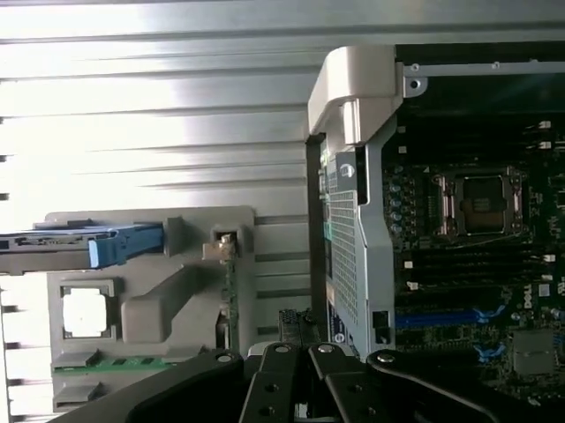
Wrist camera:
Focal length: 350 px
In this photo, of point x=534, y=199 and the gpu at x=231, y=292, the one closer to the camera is the gpu at x=231, y=292.
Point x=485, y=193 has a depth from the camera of 0.358 m.
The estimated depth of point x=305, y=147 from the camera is 0.372 m.
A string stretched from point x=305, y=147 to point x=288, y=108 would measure 0.045 m.
